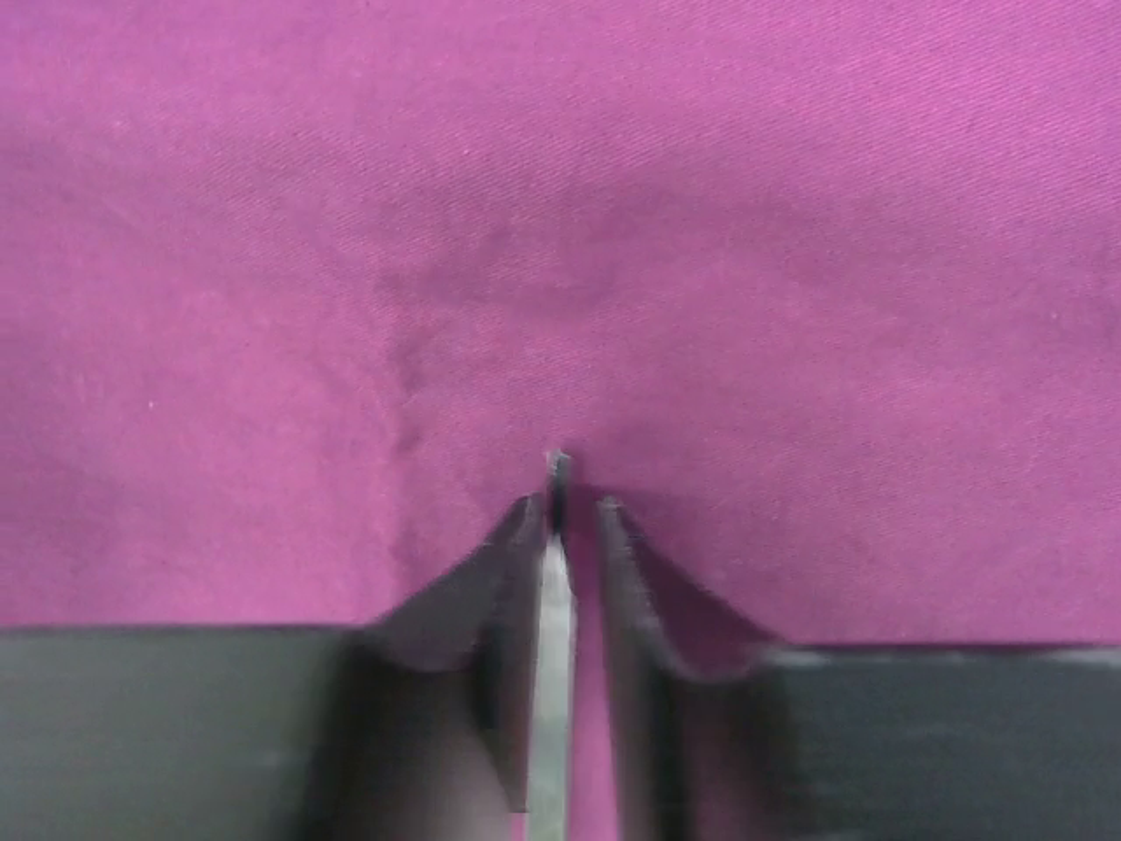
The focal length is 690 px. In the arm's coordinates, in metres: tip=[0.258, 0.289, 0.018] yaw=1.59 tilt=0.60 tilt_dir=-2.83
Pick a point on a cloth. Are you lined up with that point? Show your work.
Cloth: pixel (344, 258)
Going straight down, the gripper lands at: (571, 507)
Error right in the picture ≈ -0.046 m
Error up in the picture ≈ 0.054 m
Picture right, in the arm's axes = (cos(yaw), sin(yaw)) = (cos(1.59), sin(1.59)) = (-0.019, 1.000)
Picture up, in the arm's axes = (-sin(yaw), cos(yaw)) = (-1.000, -0.019)
Move = error right × picture right + error up × picture up = -0.046 × (-0.019, 1.000) + 0.054 × (-1.000, -0.019) = (-0.053, -0.047) m
Goal = tip + move = (0.258, 0.289) + (-0.053, -0.047) = (0.205, 0.242) m
Length of the move = √((-0.053)² + (-0.047)²) = 0.071 m
Lined up (within 0.02 m)? 0.071 ≥ 0.02, so no
